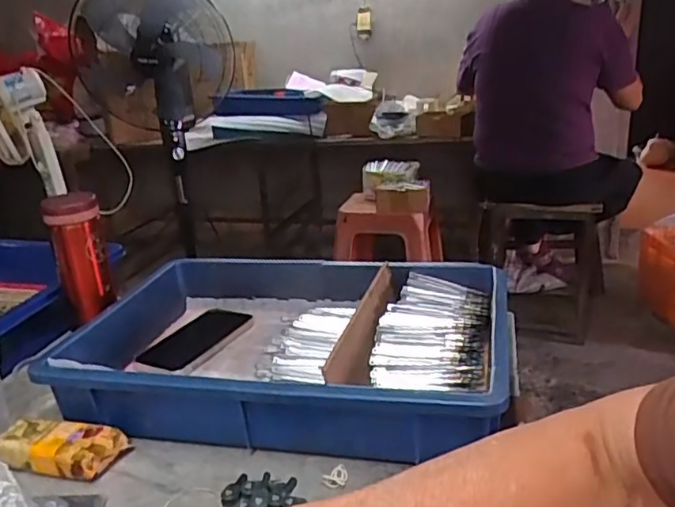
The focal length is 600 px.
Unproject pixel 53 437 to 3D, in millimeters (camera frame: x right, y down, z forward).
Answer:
(-245, 158, 519)

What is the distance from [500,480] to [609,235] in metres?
1.99

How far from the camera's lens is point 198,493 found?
1.610ft

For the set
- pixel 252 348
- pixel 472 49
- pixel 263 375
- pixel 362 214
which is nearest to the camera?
pixel 263 375

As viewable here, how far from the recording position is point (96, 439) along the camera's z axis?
1.698 ft

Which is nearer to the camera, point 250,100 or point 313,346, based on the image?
point 313,346

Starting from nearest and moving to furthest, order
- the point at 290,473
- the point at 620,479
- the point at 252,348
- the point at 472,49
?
the point at 620,479, the point at 290,473, the point at 252,348, the point at 472,49

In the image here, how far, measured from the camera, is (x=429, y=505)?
31.0 cm

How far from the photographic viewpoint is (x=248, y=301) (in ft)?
2.54

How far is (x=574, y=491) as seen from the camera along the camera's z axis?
12.14 inches

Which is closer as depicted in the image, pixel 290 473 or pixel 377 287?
pixel 290 473

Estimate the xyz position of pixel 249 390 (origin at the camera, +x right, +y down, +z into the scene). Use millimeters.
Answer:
(-72, 112, 492)

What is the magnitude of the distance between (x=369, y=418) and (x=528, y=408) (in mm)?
1171

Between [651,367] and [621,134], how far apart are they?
0.68 metres

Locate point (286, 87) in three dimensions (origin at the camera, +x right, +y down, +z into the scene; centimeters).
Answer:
(-16.9, -55.4, 201.6)

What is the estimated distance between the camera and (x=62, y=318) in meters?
0.74

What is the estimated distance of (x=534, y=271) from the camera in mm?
2098

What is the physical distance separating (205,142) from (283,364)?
1.56 meters

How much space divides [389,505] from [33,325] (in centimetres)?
56.7

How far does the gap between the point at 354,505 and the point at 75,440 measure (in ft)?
1.02

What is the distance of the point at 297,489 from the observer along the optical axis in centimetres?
48.0

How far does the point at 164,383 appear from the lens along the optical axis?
20.11 inches

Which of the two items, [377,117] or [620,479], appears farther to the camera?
[377,117]
